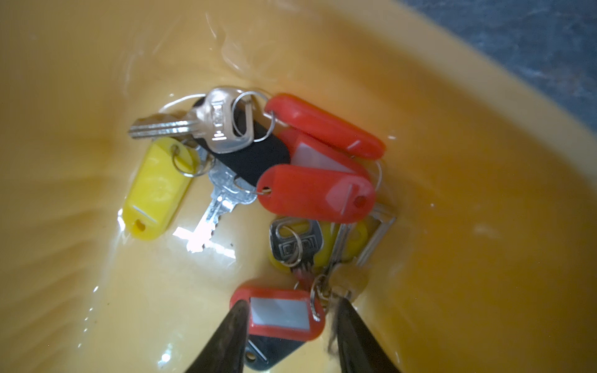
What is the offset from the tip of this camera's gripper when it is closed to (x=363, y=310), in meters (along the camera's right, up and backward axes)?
(0.037, -0.010, -0.014)

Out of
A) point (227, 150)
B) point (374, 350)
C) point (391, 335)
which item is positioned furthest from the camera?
point (391, 335)

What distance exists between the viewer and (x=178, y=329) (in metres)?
0.112

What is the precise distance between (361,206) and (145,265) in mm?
107

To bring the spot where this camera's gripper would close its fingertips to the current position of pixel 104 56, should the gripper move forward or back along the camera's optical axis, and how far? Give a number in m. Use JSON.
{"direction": "back", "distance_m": 0.022}

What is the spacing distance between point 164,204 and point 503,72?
0.163 m

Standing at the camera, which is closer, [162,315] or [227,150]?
[227,150]

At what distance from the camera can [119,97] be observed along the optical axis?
82 millimetres

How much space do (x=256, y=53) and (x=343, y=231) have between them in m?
0.081

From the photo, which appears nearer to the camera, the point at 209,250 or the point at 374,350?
the point at 374,350

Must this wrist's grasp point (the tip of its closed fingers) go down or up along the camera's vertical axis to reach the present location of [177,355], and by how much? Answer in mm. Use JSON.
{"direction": "down", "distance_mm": 36}

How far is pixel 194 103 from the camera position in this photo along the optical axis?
84 mm

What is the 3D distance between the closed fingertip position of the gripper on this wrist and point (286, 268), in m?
0.015

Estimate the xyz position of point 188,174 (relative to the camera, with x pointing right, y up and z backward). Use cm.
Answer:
(-4.4, 0.4, -8.9)

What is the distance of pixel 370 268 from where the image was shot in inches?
4.09

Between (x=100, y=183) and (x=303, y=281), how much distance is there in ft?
0.322

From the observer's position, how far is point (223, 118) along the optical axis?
8.3cm

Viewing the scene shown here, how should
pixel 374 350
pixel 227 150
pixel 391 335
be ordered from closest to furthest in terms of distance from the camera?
pixel 374 350, pixel 227 150, pixel 391 335

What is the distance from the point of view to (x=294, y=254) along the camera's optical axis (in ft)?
0.316

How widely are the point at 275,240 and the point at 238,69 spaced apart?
7.1 centimetres

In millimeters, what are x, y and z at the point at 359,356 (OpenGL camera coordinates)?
(21, -50, -66)

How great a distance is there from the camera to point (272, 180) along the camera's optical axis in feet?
0.263

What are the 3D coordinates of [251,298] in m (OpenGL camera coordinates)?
(-0.019, -0.048, -0.096)

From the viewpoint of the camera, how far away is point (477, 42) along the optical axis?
93 millimetres

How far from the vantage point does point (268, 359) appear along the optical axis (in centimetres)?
10.5

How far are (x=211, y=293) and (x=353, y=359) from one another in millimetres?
72

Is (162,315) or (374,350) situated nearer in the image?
(374,350)
